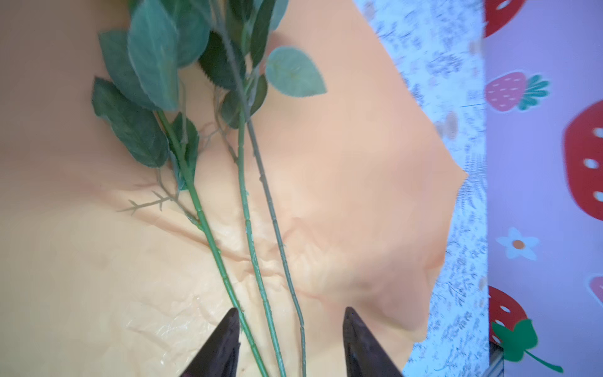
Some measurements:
The sideways and vertical offset from the gripper's axis to the stem at 189,179 is 75 millimeters left and 28 millimeters up.
Compared with the fingertips, the orange wrapping sheet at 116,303 sits off to the side by 119 millimeters left.
The forward distance from the fingertips along the approach axis to the orange wrapping sheet is 38 millimeters.
